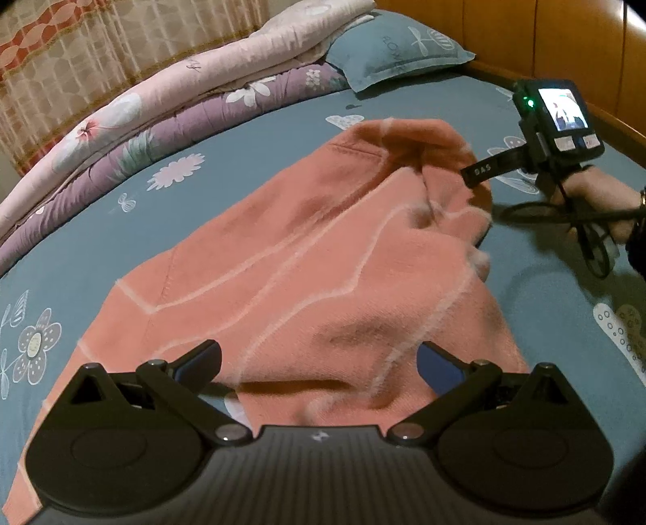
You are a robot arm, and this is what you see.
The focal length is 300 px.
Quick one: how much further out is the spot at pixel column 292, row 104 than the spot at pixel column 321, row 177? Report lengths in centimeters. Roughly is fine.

36 cm

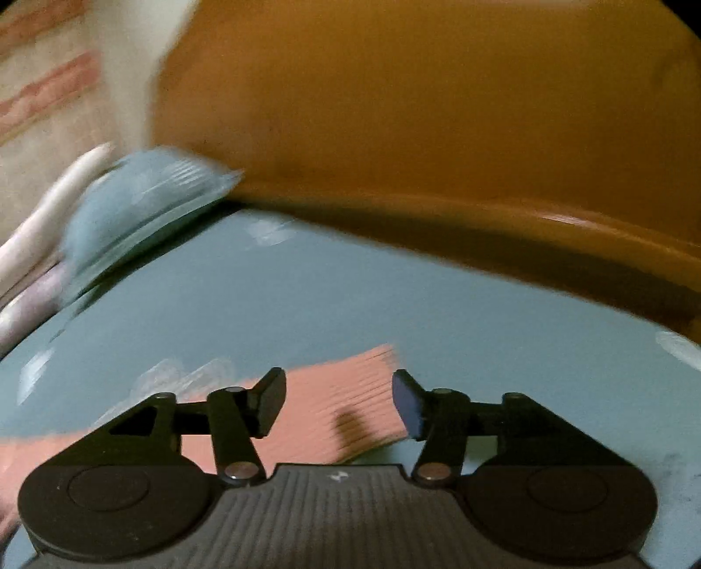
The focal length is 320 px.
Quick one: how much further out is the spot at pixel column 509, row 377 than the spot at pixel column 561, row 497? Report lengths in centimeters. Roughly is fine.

15 cm

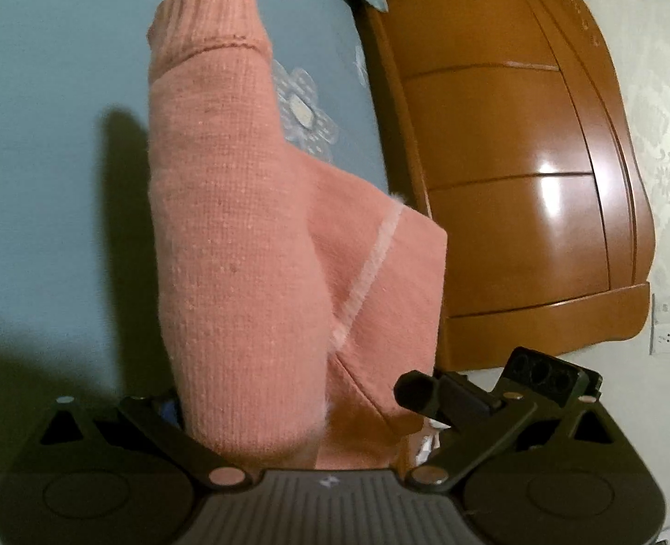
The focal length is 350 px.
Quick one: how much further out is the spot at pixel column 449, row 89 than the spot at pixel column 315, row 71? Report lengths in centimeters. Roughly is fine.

21 cm

